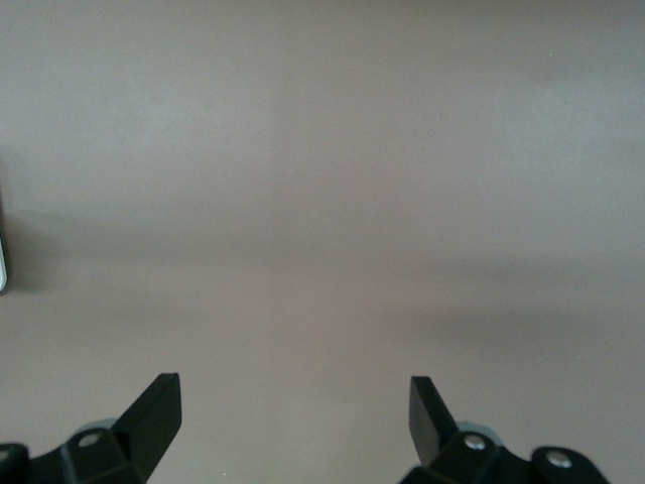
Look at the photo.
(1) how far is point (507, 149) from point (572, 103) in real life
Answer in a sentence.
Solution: I'd say 0.101 metres.
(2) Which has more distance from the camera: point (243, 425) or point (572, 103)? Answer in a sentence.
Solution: That would be point (243, 425).
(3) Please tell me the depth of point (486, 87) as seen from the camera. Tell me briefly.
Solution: About 0.511 metres from the camera.
